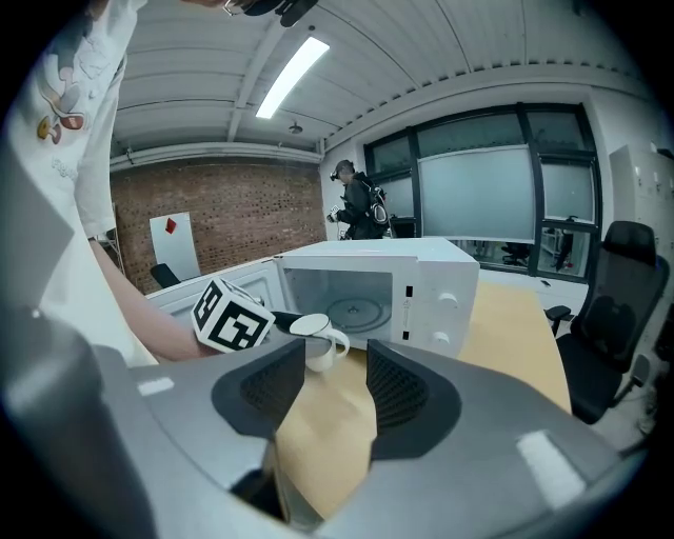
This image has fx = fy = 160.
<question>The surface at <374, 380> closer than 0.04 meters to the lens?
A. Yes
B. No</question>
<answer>B. No</answer>
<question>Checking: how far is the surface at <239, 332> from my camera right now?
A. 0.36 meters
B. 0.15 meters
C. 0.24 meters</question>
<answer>B. 0.15 meters</answer>
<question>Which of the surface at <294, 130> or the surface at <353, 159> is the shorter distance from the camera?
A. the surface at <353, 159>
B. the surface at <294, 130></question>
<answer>B. the surface at <294, 130></answer>
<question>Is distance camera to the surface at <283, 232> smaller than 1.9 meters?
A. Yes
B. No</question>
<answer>B. No</answer>
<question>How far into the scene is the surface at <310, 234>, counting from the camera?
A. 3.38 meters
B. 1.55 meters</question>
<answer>A. 3.38 meters</answer>
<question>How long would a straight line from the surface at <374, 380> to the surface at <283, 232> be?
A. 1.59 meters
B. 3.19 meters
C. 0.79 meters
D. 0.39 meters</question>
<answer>B. 3.19 meters</answer>
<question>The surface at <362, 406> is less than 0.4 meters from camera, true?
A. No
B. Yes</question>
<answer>B. Yes</answer>
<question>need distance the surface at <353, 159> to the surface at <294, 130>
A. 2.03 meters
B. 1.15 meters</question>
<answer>B. 1.15 meters</answer>
